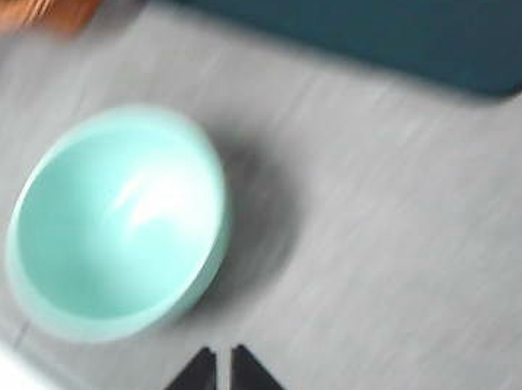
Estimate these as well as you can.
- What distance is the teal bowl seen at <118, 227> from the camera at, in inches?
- Roughly 15 in.
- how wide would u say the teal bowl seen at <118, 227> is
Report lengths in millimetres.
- The teal bowl seen at <118, 227>: about 121 mm.
